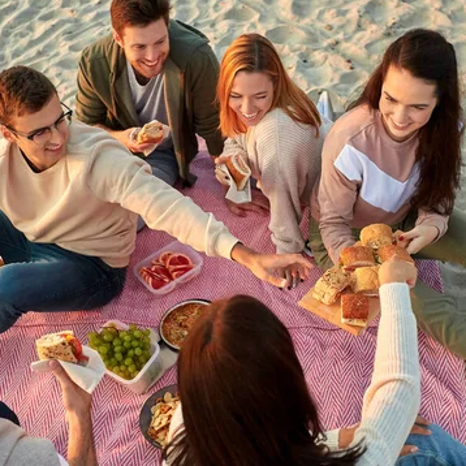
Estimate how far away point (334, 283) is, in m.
3.139
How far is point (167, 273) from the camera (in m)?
3.930
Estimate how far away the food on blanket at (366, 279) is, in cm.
301.2
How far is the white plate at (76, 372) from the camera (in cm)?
269.7
